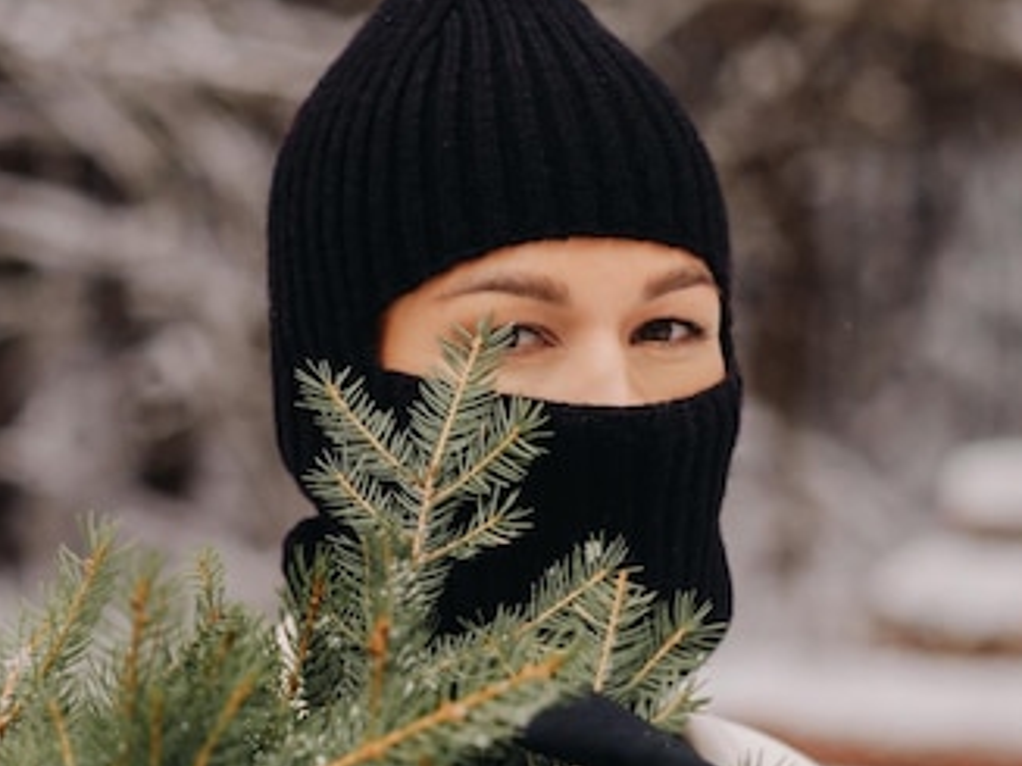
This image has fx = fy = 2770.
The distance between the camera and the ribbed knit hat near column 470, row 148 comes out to 1.158 metres.
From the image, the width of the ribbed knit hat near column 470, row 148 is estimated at 0.195 metres.
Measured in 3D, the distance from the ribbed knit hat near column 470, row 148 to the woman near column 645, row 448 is 0.151 metres.
